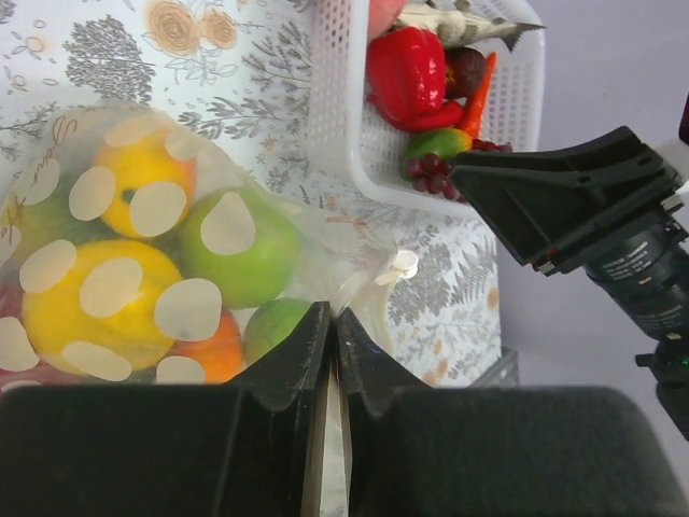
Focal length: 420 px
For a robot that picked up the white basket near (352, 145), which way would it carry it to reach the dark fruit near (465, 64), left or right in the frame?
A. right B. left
A
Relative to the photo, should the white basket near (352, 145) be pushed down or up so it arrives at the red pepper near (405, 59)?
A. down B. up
B
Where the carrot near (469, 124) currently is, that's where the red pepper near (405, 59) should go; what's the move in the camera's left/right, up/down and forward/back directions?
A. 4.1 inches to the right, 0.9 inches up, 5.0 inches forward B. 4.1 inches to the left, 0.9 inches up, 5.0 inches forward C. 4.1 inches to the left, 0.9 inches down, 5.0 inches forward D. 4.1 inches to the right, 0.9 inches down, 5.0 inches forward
D
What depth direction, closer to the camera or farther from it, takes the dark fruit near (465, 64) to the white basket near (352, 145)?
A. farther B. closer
B
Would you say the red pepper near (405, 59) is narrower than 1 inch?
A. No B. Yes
A
